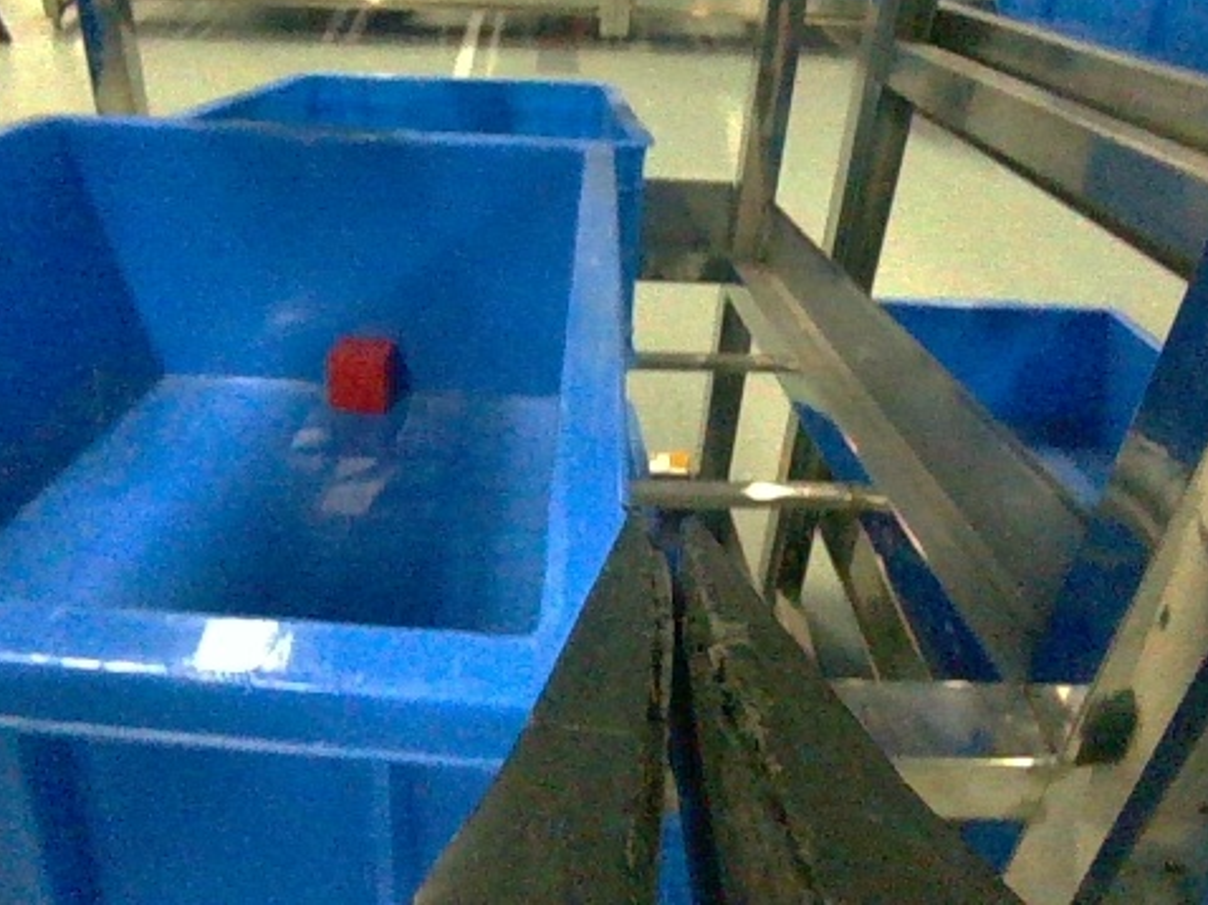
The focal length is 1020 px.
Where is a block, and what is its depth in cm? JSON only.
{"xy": [365, 370], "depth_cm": 62.6}
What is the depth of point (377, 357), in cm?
62.9
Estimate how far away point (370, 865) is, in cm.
19.8
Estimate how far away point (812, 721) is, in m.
0.07
